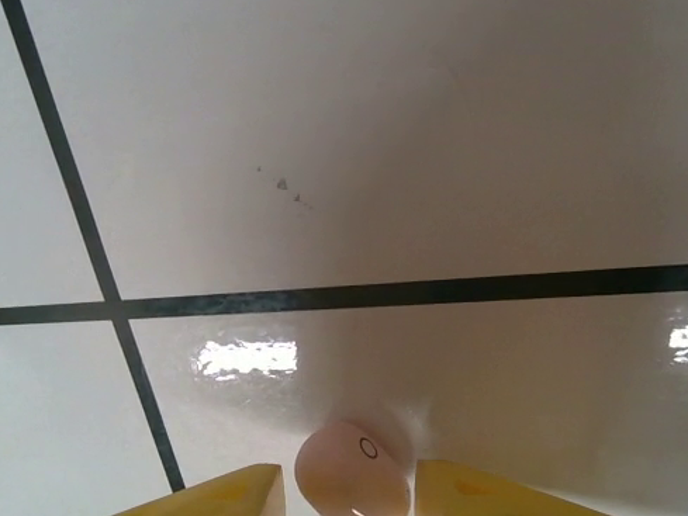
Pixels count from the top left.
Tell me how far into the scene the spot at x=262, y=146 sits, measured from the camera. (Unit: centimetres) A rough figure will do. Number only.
9

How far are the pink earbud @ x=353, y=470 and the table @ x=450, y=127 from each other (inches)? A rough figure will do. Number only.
2

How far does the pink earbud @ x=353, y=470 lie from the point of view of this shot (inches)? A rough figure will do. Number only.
4

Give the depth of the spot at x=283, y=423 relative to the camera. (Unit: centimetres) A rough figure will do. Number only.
10

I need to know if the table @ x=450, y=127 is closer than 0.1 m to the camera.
Yes

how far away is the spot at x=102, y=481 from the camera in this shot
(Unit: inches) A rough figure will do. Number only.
5

